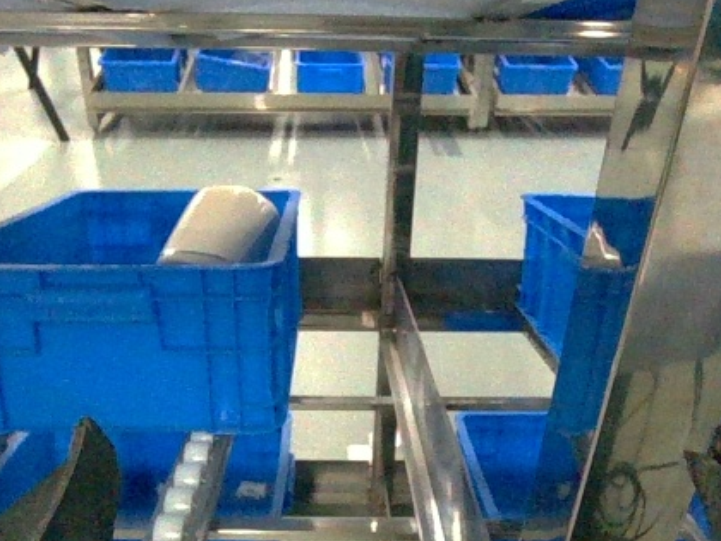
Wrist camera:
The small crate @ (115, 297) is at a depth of 58.1cm.
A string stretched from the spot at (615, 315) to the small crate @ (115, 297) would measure 47.5cm.
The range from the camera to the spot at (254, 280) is 59.6cm.
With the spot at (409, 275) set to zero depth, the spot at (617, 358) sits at -85.3cm.
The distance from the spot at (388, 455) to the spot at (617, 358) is 104.2cm.
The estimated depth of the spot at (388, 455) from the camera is 119.3cm.
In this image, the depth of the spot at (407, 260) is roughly 102.4cm.
